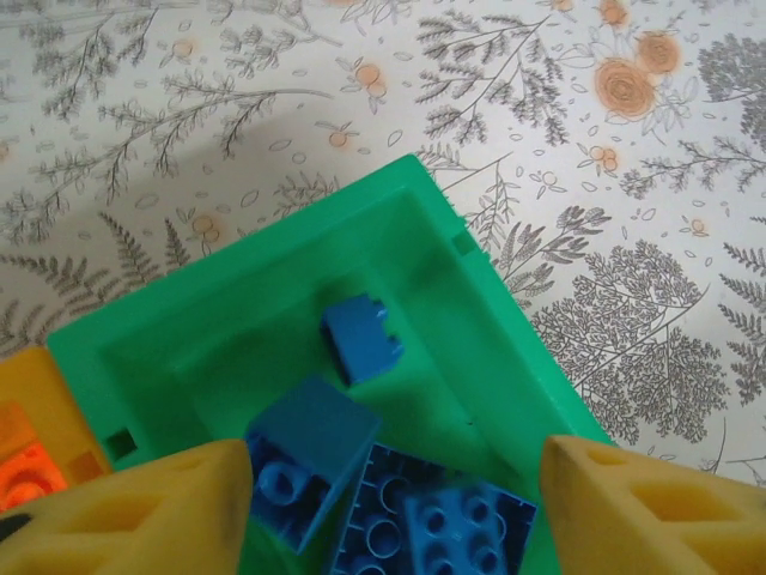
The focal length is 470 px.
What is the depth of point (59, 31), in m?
0.222
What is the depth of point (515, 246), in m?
0.241
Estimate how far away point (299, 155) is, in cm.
23.1
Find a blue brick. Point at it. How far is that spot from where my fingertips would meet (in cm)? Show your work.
Where the fingertips would meet: pixel (396, 459), depth ≈ 9.4 cm
Blue brick: pixel (309, 442), depth ≈ 15.2 cm
Ahead = object depth − fingertip depth = 15.2 − 9.4 = 5.8 cm
Right of the fingertips ≈ -2.7 cm
Down from the fingertips ≈ 1.6 cm
Straight-line distance = √(ahead² + right² + down²) = √(5.8² + (-2.7)² + 1.6²) = 6.6 cm
